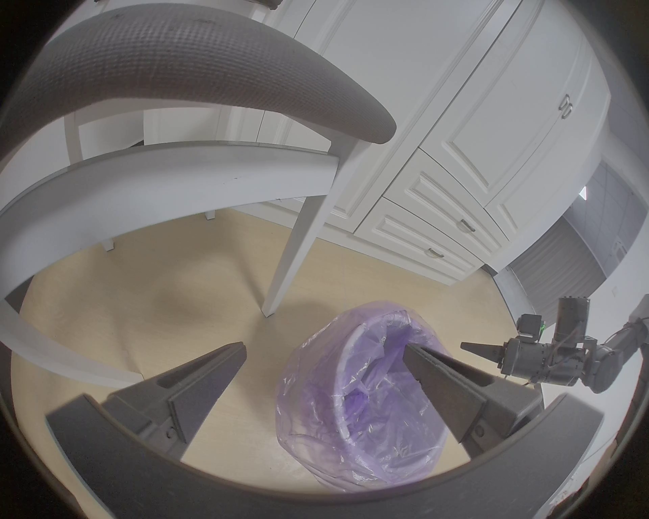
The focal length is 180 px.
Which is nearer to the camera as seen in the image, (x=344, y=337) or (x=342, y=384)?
(x=342, y=384)

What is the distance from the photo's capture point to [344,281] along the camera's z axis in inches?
23.69

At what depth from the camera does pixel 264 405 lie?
0.930 feet

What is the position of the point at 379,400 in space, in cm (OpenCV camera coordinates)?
(8.0, 20.1, 20.2)

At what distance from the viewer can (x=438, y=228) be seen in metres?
0.607

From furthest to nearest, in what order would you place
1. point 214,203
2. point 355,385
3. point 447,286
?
point 447,286 → point 355,385 → point 214,203

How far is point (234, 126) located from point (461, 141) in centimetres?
63.2

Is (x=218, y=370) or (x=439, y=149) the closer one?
(x=218, y=370)

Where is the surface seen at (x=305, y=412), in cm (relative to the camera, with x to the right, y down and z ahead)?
(-2.0, 16.4, 15.1)

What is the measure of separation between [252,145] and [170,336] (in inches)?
16.18

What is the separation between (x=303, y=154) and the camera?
118mm

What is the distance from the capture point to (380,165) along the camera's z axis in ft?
1.469

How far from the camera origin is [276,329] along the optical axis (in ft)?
1.316

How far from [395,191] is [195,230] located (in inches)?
24.85

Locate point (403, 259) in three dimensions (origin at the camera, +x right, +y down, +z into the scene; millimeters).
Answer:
(368, -3, 771)

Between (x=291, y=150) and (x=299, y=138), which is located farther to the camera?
(x=299, y=138)

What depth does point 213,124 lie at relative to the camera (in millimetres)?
344

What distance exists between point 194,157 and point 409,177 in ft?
1.808

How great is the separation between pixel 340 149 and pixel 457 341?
0.959 m

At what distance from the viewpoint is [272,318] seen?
41.4 centimetres

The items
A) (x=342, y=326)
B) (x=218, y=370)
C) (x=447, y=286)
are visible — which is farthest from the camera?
(x=447, y=286)

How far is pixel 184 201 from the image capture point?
0.243 feet

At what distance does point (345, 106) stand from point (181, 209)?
10.0 cm
